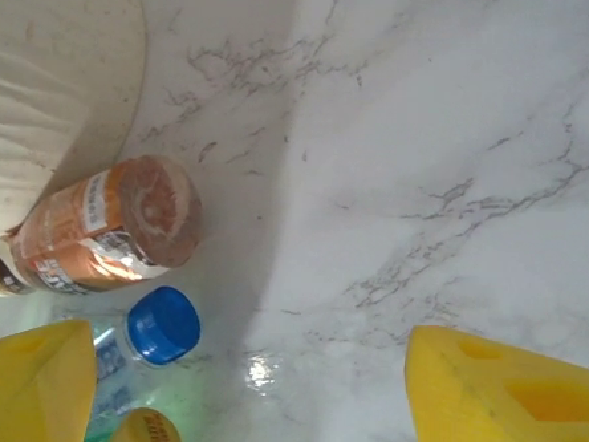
[request] To get the yellow cap at pixel column 142, row 437 out of the picture by the longest sideways route, do I slide it left or right?
[reply] Right
[request] If you rotated this photo by 180 degrees, would the blue cap at pixel column 163, row 324 be the higher of the two, compared with the copper-brown bottle at pixel column 109, row 224?
[reply] Yes
